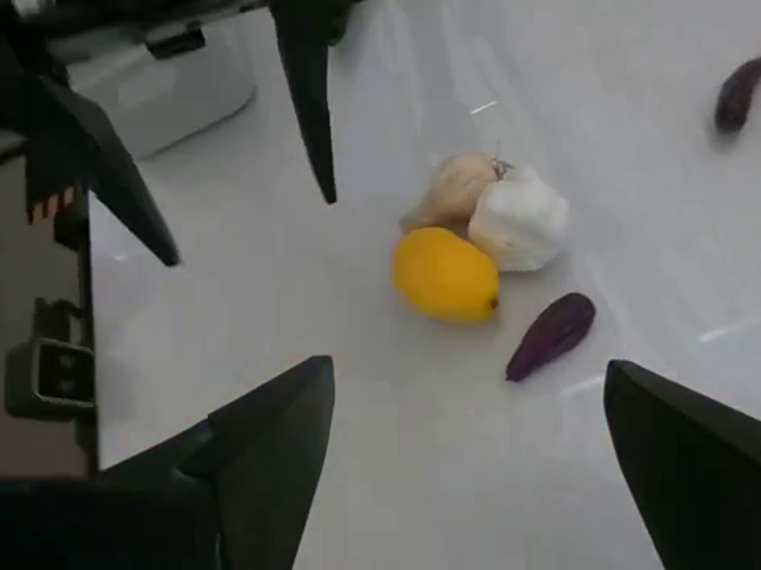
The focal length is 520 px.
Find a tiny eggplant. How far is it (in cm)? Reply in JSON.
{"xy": [552, 334], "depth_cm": 27.1}
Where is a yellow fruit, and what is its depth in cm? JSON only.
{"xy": [447, 273], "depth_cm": 27.0}
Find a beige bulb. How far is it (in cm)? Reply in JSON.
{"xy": [455, 187], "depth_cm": 30.1}
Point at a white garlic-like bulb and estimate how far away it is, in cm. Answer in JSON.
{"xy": [520, 220], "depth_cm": 27.2}
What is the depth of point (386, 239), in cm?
34.0
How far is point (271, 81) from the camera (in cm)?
42.3
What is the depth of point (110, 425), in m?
0.343
